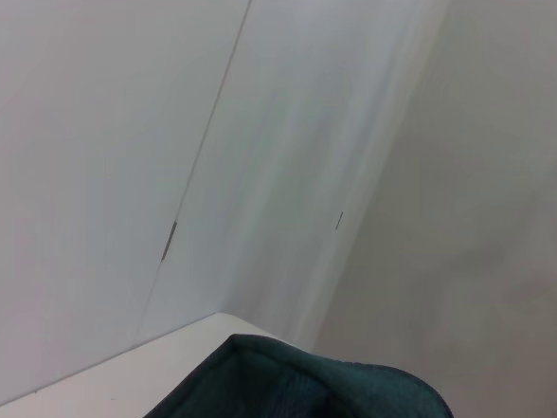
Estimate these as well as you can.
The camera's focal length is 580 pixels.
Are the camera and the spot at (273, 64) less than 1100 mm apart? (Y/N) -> Y
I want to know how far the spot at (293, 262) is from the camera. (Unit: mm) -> In camera coordinates, the spot at (293, 262) has a depth of 1055 mm.
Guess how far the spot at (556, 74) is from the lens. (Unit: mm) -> The camera's distance to the spot at (556, 74) comes out to 1434 mm.
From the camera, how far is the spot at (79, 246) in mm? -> From the lens, the spot at (79, 246) is about 445 mm away.
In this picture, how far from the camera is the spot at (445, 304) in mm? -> In this image, the depth of the spot at (445, 304) is roughly 1541 mm.
